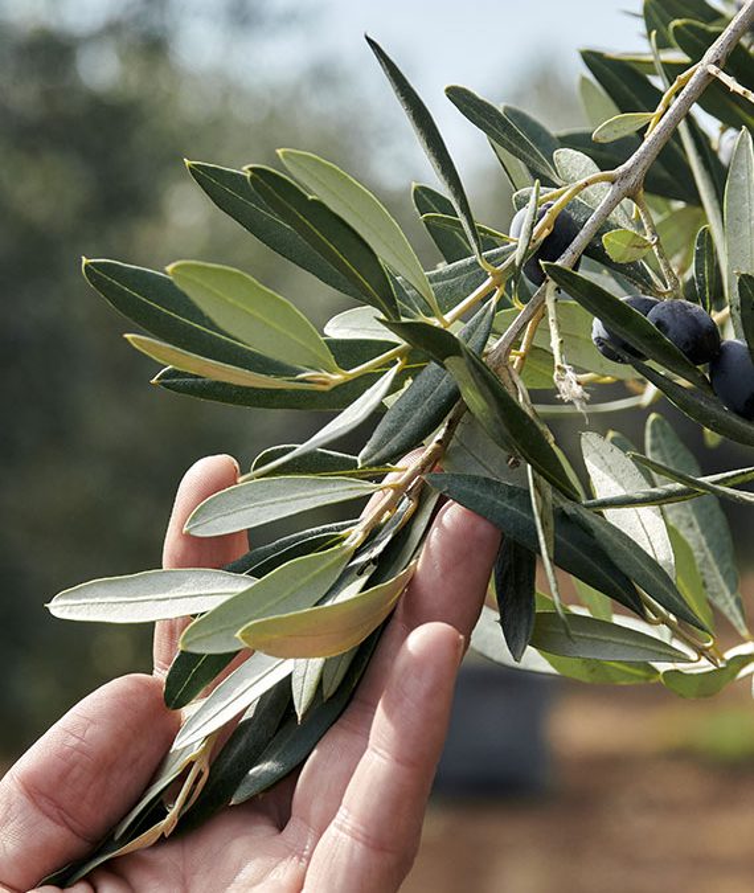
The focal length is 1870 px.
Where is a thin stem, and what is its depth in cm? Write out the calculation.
Pixel: (658, 245)
Opposite edges: (636, 192), (679, 297)
Span in pixels = √((679 - 636)² + (297 - 192)²) = 113 px
Actual span ≈ 2.5 cm
Depth = focal length × actual span / span in pixels = 1870 × 2.5 / 113 = 41.4 cm
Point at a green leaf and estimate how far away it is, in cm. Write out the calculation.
Pixel: (430, 142)
Opposite edges: (367, 36), (480, 253)
Span in pixels = √((480 - 367)² + (253 - 36)²) = 245 px
Actual span ≈ 5.4 cm
Depth = focal length × actual span / span in pixels = 1870 × 5.4 / 245 = 41.2 cm
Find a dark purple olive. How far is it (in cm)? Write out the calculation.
Pixel: (549, 242)
Opposite edges: (531, 281), (561, 211)
Span in pixels = √((561 - 531)² + (281 - 211)²) = 76 px
Actual span ≈ 1.7 cm
Depth = focal length × actual span / span in pixels = 1870 × 1.7 / 76 = 41.8 cm
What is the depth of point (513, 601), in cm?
41.9
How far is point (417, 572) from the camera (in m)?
0.440
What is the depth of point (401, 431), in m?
0.398
